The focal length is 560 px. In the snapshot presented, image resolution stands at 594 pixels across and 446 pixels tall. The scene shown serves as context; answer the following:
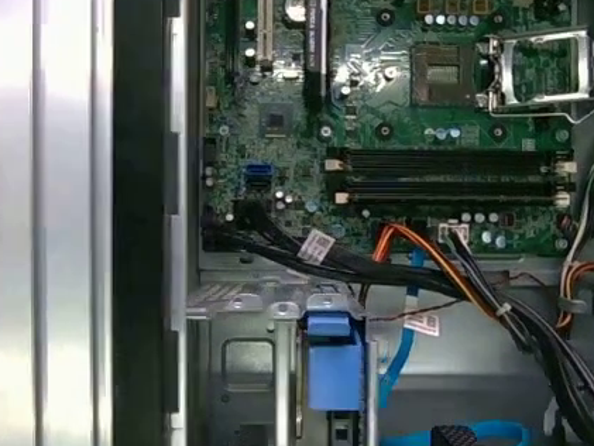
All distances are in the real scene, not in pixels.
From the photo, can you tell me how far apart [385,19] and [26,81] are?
24.8cm

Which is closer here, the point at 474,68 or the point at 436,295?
the point at 436,295

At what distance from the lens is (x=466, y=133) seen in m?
0.36

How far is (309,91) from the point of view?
0.990 ft

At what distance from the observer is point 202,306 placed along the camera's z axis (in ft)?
0.77

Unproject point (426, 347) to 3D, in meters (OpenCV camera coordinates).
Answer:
(0.090, 0.086, 0.383)

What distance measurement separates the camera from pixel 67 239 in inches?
15.30

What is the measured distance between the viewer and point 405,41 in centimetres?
36.7

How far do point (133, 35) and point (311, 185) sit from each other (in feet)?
0.58

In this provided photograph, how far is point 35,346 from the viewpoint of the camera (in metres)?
0.39

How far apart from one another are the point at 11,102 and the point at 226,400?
25.2 cm

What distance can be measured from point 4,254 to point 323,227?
8.68 inches

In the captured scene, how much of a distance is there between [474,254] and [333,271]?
0.11 m

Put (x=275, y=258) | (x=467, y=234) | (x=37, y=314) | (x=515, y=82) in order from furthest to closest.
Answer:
1. (x=37, y=314)
2. (x=515, y=82)
3. (x=467, y=234)
4. (x=275, y=258)

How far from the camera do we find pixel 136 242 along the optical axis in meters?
0.21

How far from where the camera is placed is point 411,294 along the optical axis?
0.32 metres

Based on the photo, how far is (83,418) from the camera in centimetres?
38.7

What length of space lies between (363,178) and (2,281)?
0.26 meters

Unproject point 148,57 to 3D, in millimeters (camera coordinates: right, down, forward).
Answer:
(-55, -62, 211)

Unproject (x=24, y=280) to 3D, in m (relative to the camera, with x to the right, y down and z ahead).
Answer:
(-0.187, 0.039, 0.389)

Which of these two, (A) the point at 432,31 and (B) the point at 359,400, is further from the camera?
(A) the point at 432,31

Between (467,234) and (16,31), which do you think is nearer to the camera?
(467,234)

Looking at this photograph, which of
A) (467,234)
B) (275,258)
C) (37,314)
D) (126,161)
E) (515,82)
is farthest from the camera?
(37,314)
